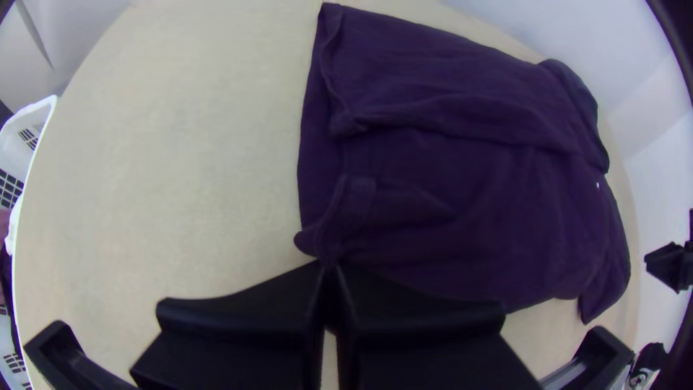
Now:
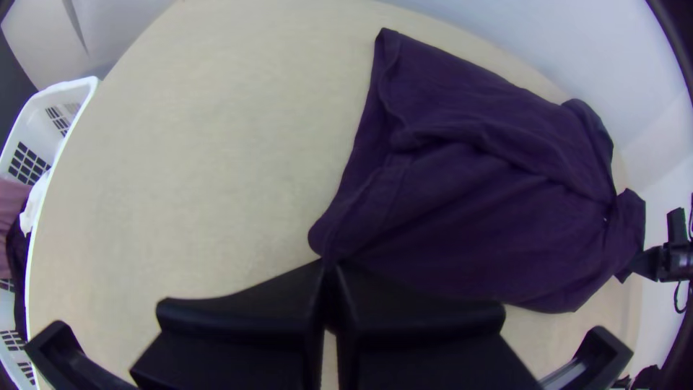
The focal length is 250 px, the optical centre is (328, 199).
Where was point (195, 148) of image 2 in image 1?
[130, 150]
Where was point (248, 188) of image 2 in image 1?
[173, 183]
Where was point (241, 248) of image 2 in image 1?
[169, 244]
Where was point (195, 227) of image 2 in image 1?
[130, 228]
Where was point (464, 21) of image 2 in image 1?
out of view
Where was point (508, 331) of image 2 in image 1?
hidden
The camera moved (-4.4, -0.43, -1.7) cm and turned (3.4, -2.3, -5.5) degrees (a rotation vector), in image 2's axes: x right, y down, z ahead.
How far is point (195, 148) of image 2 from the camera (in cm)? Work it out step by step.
Match in image 1: (130, 150)
Lens distortion: too large to triangulate
Depth by eye ≈ 17.9 cm
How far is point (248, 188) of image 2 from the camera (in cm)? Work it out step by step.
Match in image 1: (173, 183)
Lens distortion: too large to triangulate
Depth by eye ≈ 17.2 cm
